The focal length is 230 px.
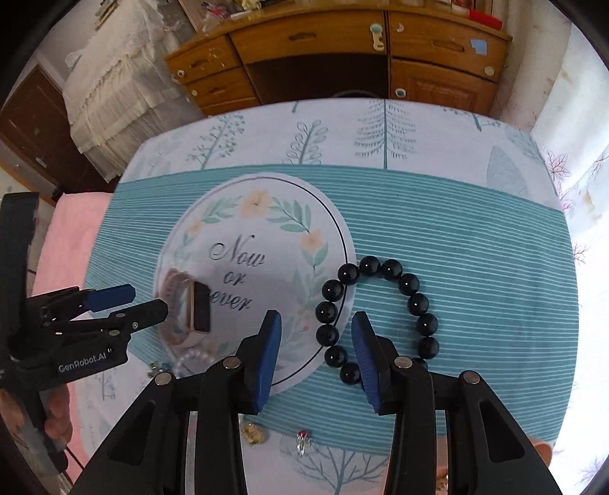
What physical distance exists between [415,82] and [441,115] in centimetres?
50.2

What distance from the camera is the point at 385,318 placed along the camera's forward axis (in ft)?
0.51

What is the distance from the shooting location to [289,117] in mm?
243

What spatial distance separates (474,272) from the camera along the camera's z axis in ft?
0.49

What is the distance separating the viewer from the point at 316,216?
0.624ft

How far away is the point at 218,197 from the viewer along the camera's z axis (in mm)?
223

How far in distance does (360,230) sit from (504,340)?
0.15 m

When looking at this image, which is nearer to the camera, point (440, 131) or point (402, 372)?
point (402, 372)

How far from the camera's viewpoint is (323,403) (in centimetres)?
14.3

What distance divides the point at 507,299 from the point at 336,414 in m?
0.16

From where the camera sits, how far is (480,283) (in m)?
0.14

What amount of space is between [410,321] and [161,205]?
0.30 metres

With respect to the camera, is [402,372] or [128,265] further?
[128,265]

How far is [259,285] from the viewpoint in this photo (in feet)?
0.59

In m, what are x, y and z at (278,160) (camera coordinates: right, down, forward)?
(-0.036, -0.104, 0.221)

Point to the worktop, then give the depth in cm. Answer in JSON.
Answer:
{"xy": [475, 243], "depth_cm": 15.4}

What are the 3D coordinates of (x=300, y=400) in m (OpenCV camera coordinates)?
(-0.010, 0.099, 0.147)

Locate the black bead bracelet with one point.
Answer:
[380, 316]

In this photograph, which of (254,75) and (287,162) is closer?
(287,162)
